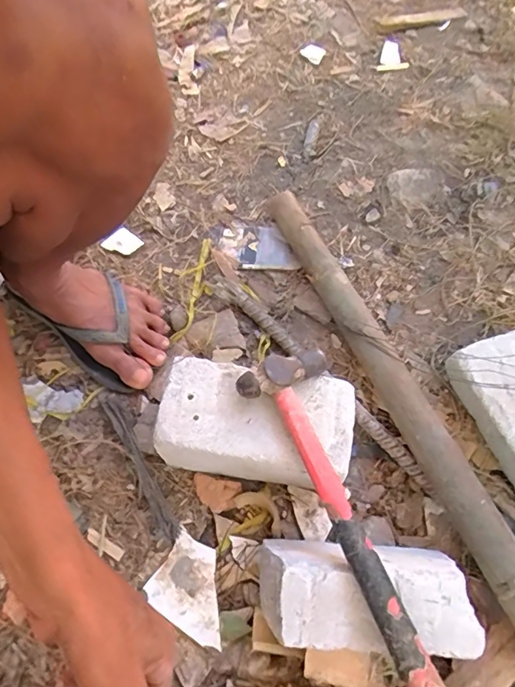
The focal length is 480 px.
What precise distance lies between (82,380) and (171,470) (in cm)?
16.6

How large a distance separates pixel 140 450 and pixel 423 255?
462mm

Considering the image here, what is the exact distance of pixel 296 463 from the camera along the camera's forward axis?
0.472 meters

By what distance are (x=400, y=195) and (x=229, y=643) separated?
2.023ft

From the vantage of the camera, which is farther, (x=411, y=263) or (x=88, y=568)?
(x=411, y=263)

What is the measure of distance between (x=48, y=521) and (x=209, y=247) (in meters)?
0.463

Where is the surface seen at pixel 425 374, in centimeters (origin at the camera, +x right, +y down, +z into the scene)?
(21.3, 3.9, 61.0)

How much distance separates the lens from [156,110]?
0.841ft

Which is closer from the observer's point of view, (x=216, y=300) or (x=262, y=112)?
(x=216, y=300)

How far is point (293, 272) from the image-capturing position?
2.200 ft

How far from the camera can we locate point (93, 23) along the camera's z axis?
0.678 ft

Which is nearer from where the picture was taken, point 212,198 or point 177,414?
point 177,414

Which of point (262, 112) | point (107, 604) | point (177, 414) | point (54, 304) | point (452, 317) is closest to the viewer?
point (107, 604)

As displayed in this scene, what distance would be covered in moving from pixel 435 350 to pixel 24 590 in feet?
1.707

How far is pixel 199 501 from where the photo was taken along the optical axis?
54.3cm

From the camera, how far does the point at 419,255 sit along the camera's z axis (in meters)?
0.677

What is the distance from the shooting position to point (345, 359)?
2.023 feet

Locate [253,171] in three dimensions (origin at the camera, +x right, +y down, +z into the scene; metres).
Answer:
(-0.006, -0.274, 0.756)

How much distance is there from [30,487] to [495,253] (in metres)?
0.644

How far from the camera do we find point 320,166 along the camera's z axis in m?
0.749

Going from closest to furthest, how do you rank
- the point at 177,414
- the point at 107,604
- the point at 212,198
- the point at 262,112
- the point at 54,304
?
the point at 107,604 → the point at 177,414 → the point at 54,304 → the point at 212,198 → the point at 262,112

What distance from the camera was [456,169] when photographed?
0.738 m

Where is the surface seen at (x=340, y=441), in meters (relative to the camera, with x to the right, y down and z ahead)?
(0.083, 0.097, 0.479)
